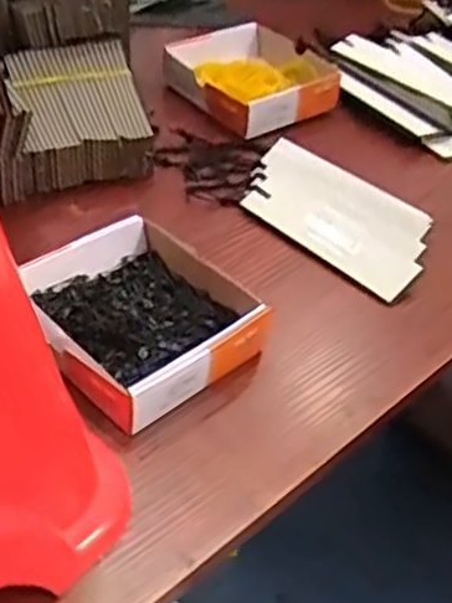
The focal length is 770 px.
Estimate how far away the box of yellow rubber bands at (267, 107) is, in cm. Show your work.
Edge pixels: (183, 98), (325, 61)
Physical span: about 12.2 cm
Span in pixels = sqrt((325 - 183)^2 + (98 - 61)^2) = 147 px
Distance from the camera = focal length * physical span / span in pixels = 770 * 12.2 / 147 = 63.9 cm
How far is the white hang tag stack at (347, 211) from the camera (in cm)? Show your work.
Edge pixels: (261, 162), (422, 269)
Physical span: about 12.8 cm
Span in pixels = sqrt((422 - 261)^2 + (269 - 162)^2) = 193 px
Distance from the camera = focal length * physical span / span in pixels = 770 * 12.8 / 193 = 51.1 cm
